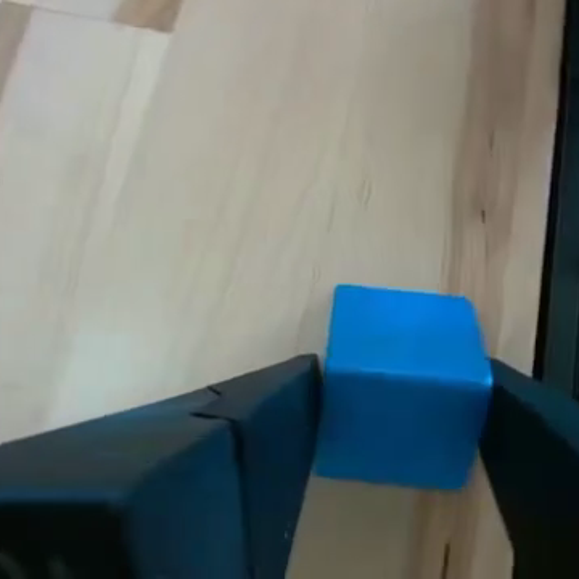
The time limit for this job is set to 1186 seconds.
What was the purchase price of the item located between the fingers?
The price of the item cannot be determined from the photo.
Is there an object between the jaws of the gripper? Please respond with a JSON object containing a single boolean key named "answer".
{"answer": true}
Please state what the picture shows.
The picture shows a blue cube between two dark gripper fingers above a light wooden surface, with a dark edge along the right side.
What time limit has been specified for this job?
The specified time limit is 1186 seconds.
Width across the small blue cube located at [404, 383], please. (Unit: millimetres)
27mm, roughly.
